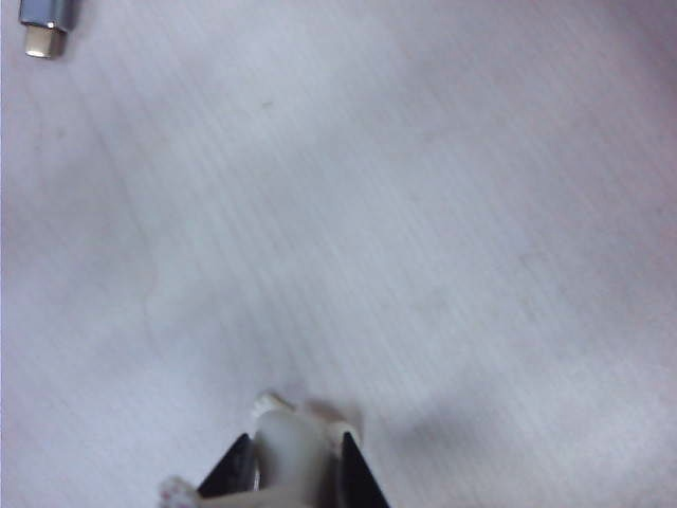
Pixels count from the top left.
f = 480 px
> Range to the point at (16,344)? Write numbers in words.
Twelve centimetres
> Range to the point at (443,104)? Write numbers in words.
Twelve centimetres
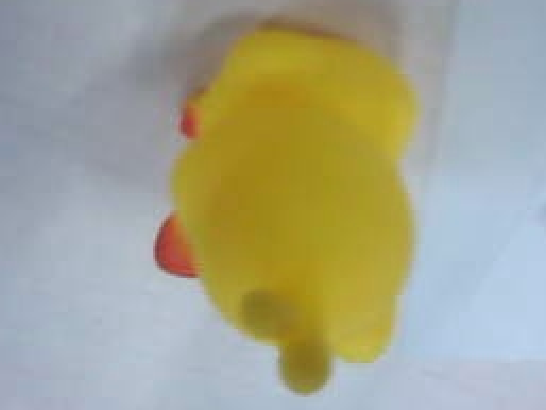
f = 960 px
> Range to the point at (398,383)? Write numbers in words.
Twenty-two centimetres
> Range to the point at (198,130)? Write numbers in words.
Seventeen centimetres
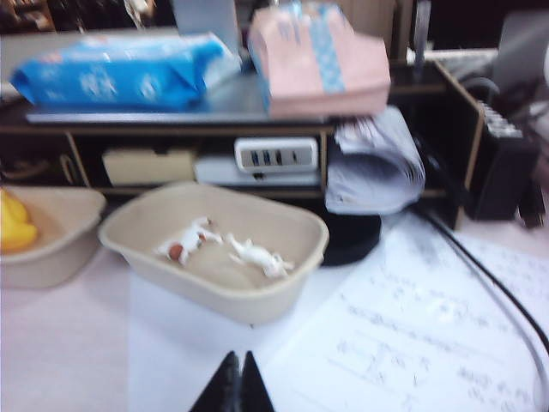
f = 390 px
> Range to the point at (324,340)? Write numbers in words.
Twenty-eight centimetres
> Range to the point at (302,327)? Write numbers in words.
Twenty-nine centimetres
